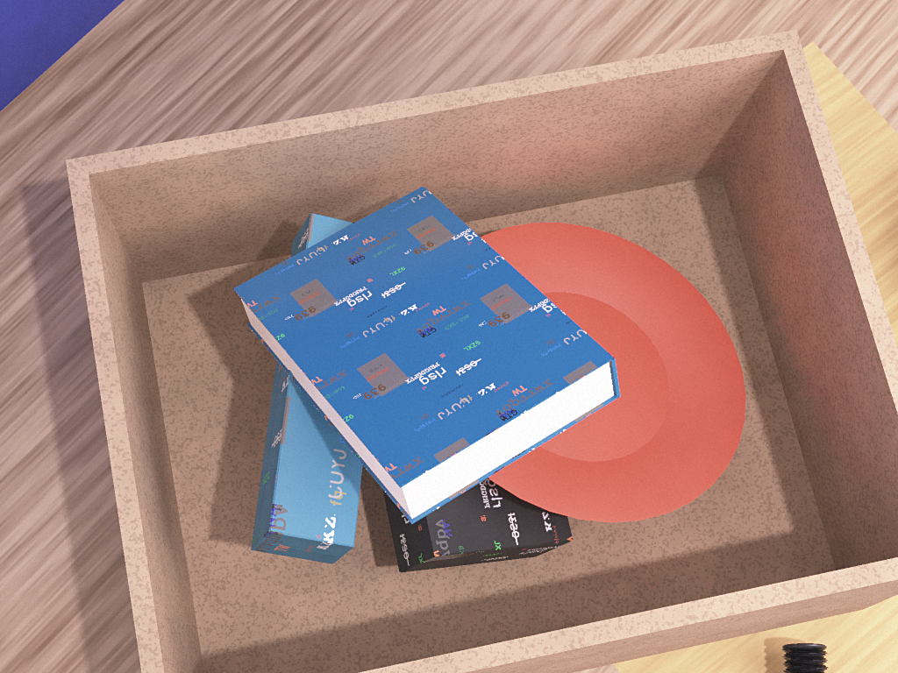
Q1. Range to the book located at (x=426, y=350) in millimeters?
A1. That's 737 millimetres.

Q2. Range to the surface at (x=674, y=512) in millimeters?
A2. That's 897 millimetres.

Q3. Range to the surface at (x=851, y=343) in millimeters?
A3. That's 791 millimetres.

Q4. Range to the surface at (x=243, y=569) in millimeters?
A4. That's 878 millimetres.

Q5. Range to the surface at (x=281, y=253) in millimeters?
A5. That's 935 millimetres.

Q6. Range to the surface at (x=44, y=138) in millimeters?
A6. That's 963 millimetres.

